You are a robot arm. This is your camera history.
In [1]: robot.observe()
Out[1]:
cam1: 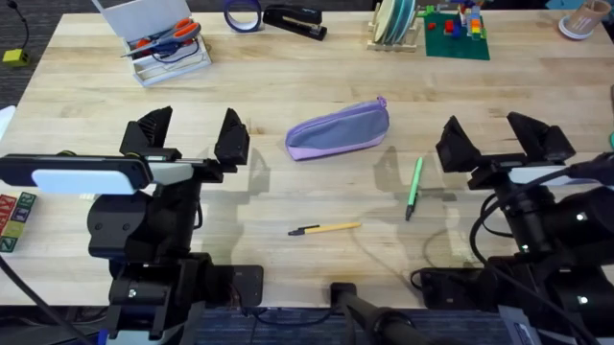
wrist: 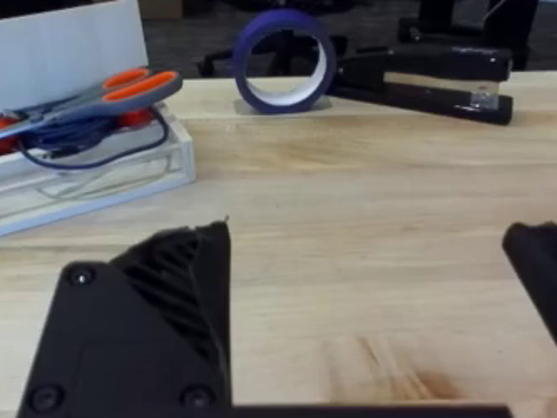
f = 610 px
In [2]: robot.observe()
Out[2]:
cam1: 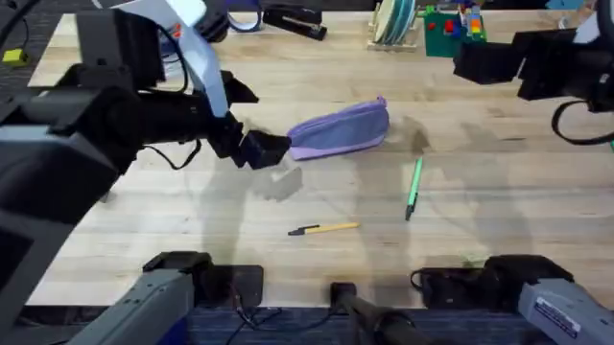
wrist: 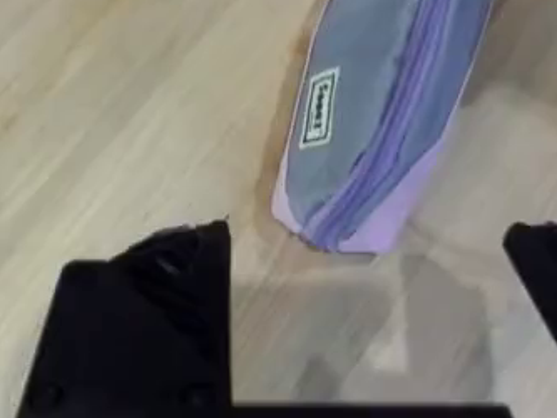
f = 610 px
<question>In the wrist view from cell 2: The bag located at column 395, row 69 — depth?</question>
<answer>about 27.0 centimeters</answer>
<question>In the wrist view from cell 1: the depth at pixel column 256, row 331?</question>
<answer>about 38.1 centimeters</answer>
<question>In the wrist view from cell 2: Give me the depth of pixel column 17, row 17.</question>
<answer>about 36.0 centimeters</answer>
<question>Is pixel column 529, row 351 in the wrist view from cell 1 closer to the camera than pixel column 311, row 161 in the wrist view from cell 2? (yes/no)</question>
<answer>no</answer>
